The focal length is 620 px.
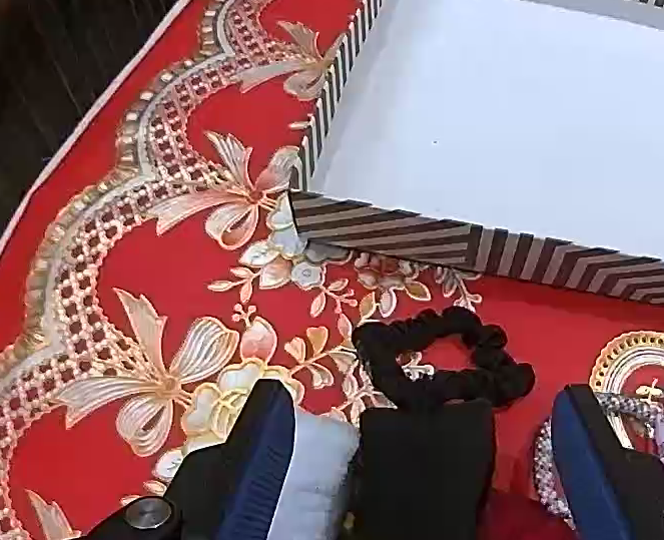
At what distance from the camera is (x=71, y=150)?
0.336 meters

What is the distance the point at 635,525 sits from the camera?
0.238 feet

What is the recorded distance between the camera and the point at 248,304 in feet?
0.893

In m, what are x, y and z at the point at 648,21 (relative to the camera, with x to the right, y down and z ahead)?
(0.207, -0.167, 0.349)

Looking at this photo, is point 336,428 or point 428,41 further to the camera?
point 428,41

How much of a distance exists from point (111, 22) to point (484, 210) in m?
0.394

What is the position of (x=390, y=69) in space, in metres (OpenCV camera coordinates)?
(0.032, -0.115, 0.342)

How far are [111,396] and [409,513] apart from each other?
14.1 centimetres

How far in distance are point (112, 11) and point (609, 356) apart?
19.04 inches

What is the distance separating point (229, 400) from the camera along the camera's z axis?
25.0 centimetres

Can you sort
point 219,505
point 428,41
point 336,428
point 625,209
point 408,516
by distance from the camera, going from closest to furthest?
1. point 219,505
2. point 408,516
3. point 336,428
4. point 625,209
5. point 428,41

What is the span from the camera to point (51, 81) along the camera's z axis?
450 millimetres

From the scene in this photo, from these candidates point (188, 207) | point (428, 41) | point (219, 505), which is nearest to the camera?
point (219, 505)

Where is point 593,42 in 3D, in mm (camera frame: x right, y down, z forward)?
(161, -144, 345)

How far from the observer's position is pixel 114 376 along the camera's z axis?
0.853 feet

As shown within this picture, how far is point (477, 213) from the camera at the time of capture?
0.933 feet

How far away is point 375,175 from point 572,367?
0.433ft

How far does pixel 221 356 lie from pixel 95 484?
0.258ft

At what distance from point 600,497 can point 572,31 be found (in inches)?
13.59

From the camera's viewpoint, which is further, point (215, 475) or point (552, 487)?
point (552, 487)

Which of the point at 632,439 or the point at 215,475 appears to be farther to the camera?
the point at 632,439

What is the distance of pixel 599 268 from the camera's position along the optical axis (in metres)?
0.236

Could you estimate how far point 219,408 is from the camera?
0.249 m
